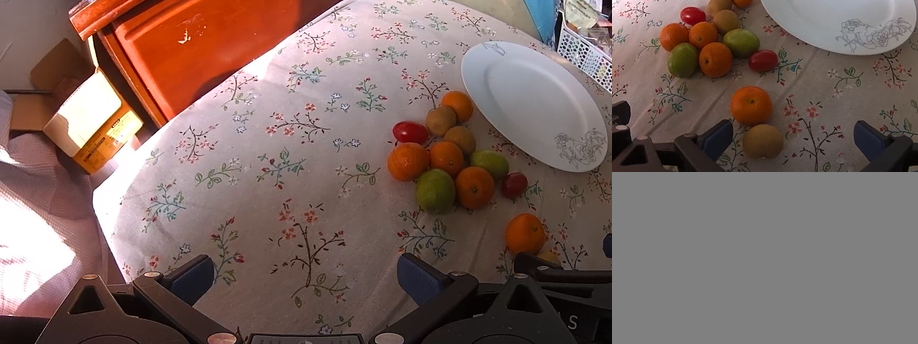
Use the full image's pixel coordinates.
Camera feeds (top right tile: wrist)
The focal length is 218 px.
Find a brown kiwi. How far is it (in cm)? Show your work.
Position in the image: (762, 141)
Edge pixels: (742, 141), (783, 141)
Span in pixels = 783 − 742 = 41 px
Actual span ≈ 3.0 cm
Distance from the camera = focal length × actual span / span in pixels = 218 × 3.0 / 41 = 16.0 cm
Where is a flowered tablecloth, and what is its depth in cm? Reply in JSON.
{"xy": [898, 97], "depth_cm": 19.8}
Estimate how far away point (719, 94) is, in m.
0.184
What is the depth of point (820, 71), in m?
0.205
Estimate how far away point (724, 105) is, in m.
0.180
